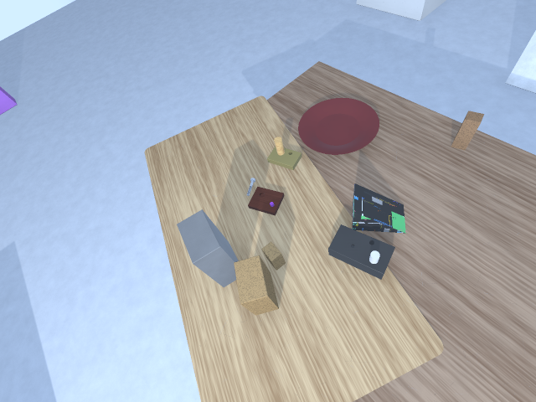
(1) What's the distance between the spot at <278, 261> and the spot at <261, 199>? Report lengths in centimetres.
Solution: 15.0 cm
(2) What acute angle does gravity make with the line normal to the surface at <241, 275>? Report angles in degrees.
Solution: 0 degrees
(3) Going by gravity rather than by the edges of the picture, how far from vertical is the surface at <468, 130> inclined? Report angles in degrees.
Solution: 0 degrees
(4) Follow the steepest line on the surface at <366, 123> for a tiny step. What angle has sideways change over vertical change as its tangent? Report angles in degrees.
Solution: 68 degrees
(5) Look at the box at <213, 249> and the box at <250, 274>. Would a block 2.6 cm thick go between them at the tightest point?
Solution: Nope
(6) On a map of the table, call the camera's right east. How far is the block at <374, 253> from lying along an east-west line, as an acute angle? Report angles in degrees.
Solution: 32 degrees
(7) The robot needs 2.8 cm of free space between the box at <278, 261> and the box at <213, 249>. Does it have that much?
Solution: Yep
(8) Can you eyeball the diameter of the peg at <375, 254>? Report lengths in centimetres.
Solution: 1.4 cm
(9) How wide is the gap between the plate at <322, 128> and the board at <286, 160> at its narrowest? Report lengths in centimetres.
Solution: 2.0 cm
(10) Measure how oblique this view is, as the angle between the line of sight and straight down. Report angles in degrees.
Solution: 34 degrees
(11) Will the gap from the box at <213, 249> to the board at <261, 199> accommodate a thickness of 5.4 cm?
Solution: Yep
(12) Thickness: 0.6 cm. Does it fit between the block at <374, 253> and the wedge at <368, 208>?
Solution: Yep
